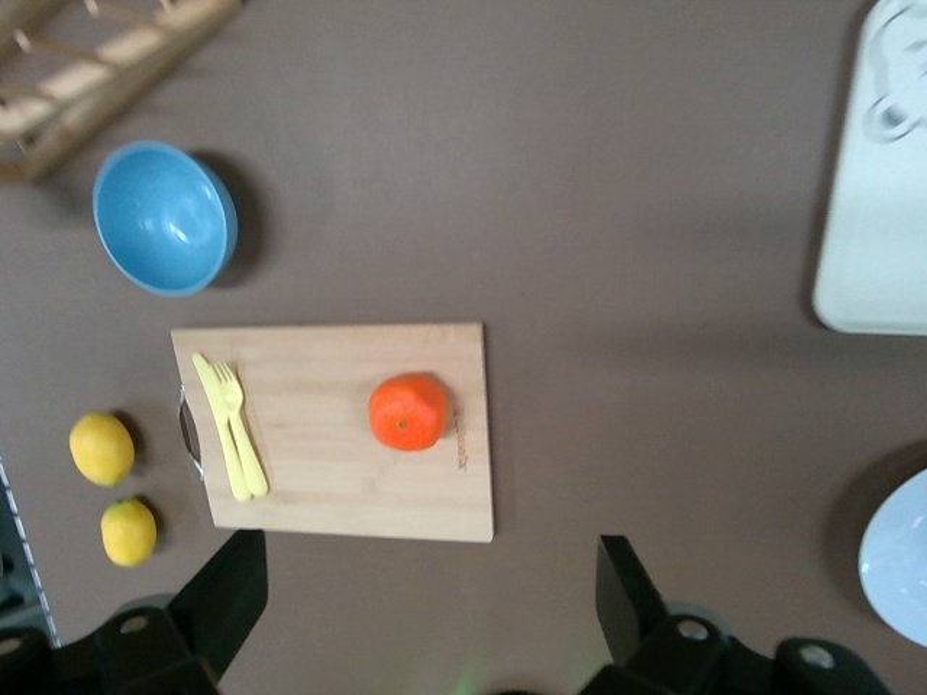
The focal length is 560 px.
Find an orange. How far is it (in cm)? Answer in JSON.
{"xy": [407, 409], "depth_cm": 50.6}
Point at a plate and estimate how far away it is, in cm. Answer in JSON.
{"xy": [892, 550], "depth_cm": 52.0}
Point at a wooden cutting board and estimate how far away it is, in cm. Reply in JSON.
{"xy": [310, 380], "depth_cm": 57.8}
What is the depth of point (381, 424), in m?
0.51
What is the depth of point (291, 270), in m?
0.56
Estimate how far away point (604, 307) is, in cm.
51.8
